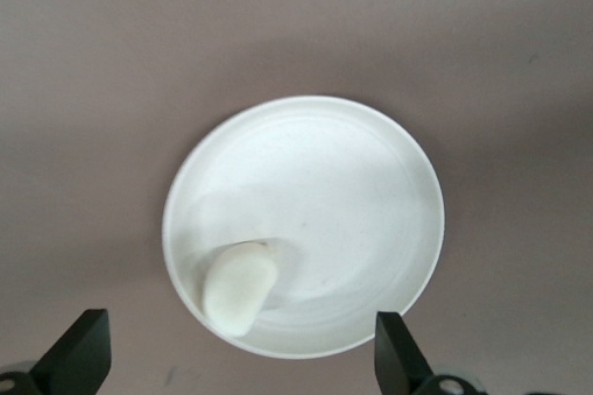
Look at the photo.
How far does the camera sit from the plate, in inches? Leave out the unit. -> 13.0
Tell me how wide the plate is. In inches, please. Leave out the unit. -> 7.9
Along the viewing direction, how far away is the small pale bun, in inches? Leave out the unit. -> 12.0
